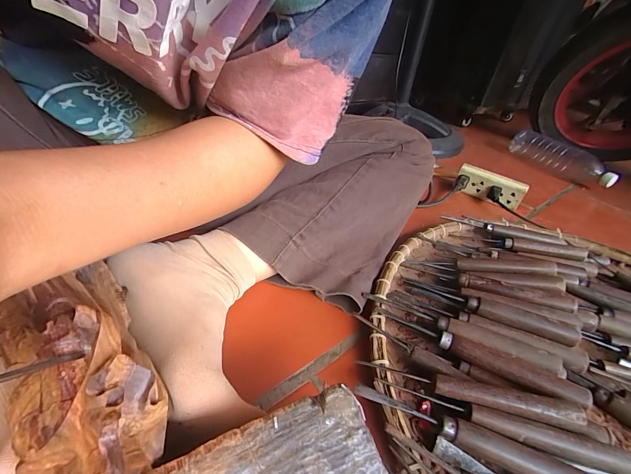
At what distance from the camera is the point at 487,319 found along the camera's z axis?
32.0 centimetres

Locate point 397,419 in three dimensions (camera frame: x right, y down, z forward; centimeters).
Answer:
(6.2, 13.8, 22.6)

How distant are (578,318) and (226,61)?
0.41m

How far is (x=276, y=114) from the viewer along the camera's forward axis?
224 millimetres

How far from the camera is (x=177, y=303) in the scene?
237 millimetres

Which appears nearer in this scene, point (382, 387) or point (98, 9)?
point (98, 9)

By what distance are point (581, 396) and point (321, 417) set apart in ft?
0.73

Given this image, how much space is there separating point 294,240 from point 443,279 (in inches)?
7.66

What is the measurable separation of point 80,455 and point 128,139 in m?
0.24

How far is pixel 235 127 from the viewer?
218mm

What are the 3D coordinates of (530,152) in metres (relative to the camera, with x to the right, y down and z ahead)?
(0.642, -0.253, 0.893)

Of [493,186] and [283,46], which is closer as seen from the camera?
[283,46]

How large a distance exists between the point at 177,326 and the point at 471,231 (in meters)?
0.46

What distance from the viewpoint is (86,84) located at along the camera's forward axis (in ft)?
0.79

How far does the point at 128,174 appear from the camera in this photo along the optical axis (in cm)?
14.1

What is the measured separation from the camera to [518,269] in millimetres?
376

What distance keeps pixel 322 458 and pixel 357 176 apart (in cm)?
28.6

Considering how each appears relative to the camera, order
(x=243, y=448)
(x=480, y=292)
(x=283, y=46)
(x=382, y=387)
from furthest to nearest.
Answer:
(x=480, y=292) > (x=382, y=387) > (x=283, y=46) > (x=243, y=448)

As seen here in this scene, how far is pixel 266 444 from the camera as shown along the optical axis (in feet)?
0.51

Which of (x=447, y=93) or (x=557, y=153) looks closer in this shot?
(x=557, y=153)

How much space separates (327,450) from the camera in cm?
16.4

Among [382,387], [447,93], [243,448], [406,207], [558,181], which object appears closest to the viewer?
[243,448]

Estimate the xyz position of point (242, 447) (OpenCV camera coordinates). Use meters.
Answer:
(-0.037, 0.107, 0.153)
